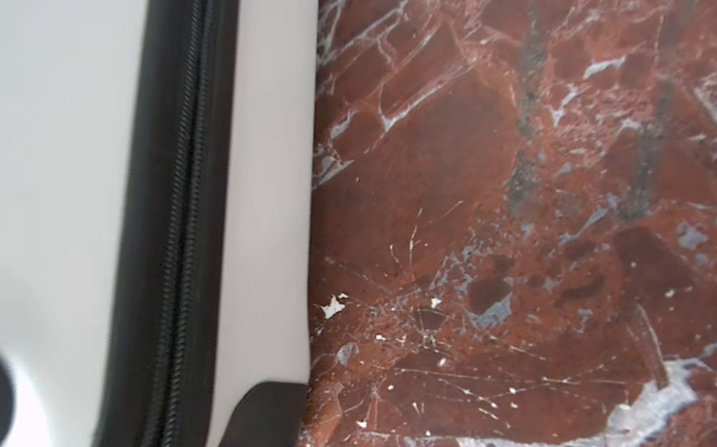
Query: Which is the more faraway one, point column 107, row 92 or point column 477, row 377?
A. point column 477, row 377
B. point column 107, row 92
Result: A
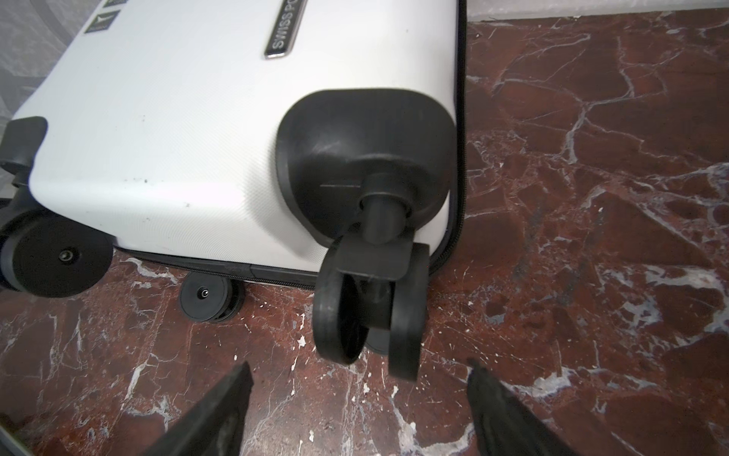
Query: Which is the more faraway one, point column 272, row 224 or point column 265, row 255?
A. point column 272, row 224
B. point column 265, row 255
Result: B
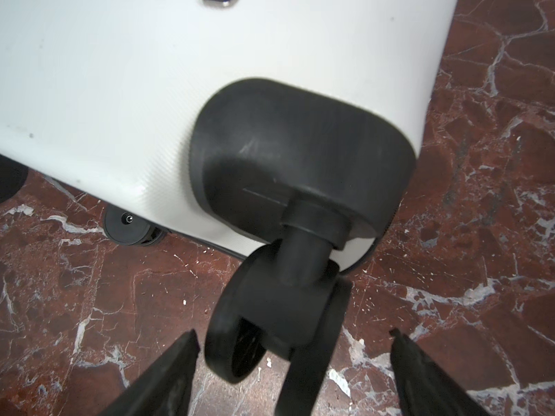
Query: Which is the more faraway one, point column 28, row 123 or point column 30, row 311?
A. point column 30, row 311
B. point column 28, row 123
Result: A
